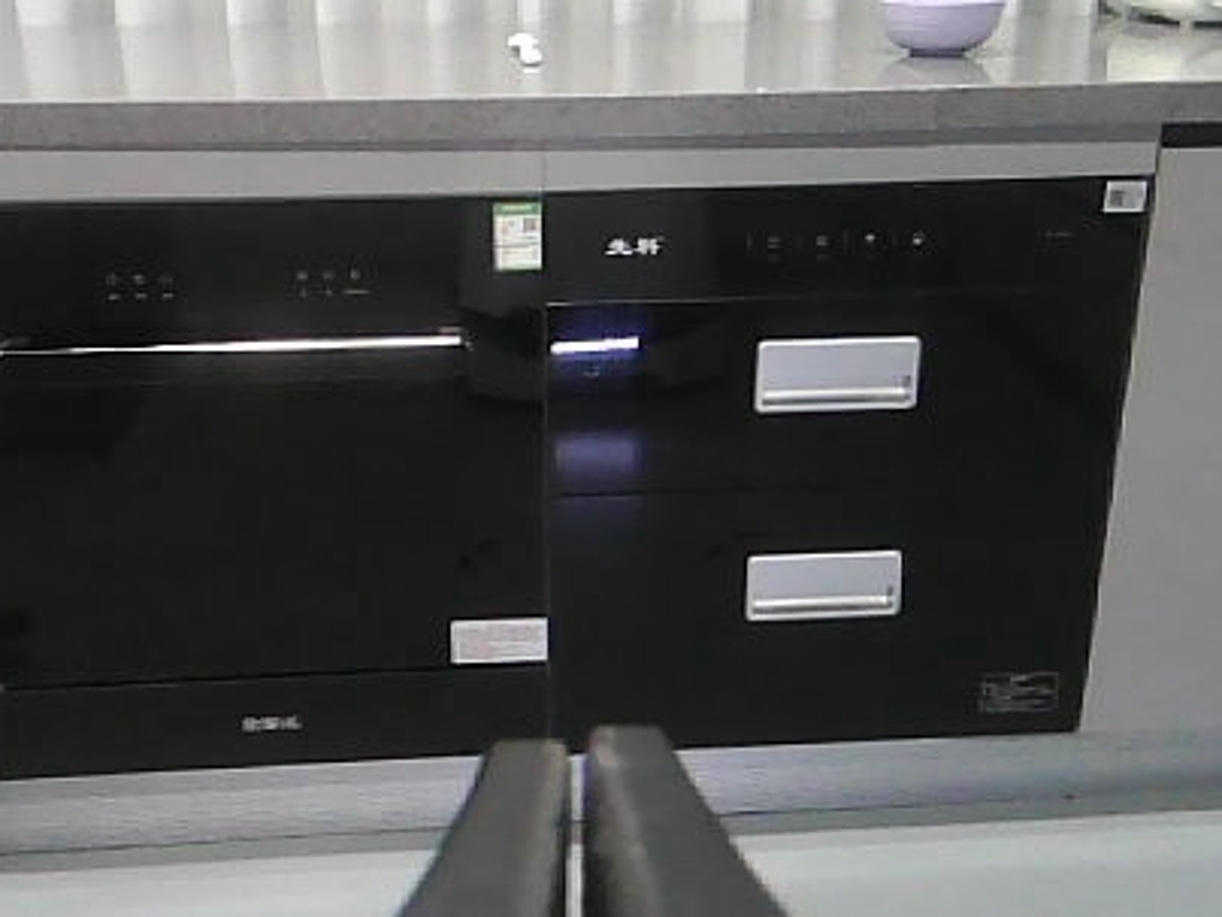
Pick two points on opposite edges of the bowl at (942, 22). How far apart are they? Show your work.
Actual span ≈ 11.2 cm
Opposite edges: (884, 22), (996, 22)
Span in pixels = 996 - 884 = 112 px
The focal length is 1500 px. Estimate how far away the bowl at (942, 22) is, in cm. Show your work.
Distance from the camera = focal length × actual span / span in pixels = 1500 × 11.2 / 112 = 150.0 cm
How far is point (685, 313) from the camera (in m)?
1.47
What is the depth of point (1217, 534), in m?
1.60
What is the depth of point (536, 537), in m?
1.54
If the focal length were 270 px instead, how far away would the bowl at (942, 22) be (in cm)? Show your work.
Distance from the camera = focal length × actual span / span in pixels = 270 × 11.2 / 112 = 27.0 cm
